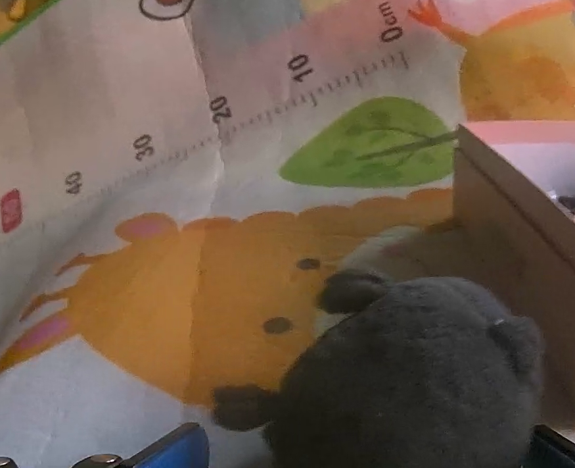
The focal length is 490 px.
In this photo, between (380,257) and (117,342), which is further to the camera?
(380,257)

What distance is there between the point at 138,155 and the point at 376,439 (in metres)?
0.512

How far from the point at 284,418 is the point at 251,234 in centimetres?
22.4

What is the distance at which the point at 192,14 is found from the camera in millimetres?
546

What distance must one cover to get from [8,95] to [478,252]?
0.621m

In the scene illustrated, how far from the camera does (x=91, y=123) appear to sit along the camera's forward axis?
56.8 centimetres

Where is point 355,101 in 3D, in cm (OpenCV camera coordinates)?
(6.5, -13.5, 48.4)

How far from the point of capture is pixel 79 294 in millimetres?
288

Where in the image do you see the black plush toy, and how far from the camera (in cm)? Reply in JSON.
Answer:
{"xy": [401, 421], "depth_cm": 10.8}

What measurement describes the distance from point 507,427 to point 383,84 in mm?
420

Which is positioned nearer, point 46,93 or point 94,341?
point 94,341

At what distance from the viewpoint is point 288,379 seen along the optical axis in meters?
0.130

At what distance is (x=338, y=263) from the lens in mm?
292

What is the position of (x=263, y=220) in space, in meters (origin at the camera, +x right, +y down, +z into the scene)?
(-0.017, -0.010, 0.359)

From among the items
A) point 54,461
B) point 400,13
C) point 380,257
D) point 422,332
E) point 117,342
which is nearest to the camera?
point 422,332

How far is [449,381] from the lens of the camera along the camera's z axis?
0.112m

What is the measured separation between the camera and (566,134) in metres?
0.293

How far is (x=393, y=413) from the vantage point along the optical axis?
109 mm
